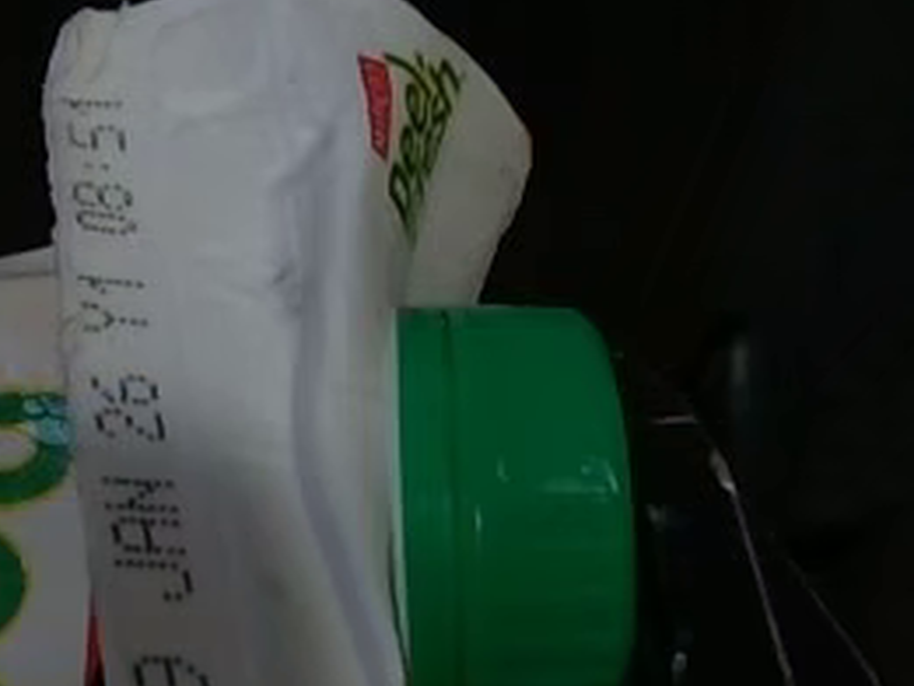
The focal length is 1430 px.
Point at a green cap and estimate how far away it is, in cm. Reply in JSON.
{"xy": [516, 593], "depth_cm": 7.2}
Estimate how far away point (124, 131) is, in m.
0.080
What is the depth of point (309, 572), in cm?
6.9
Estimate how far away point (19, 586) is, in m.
0.088
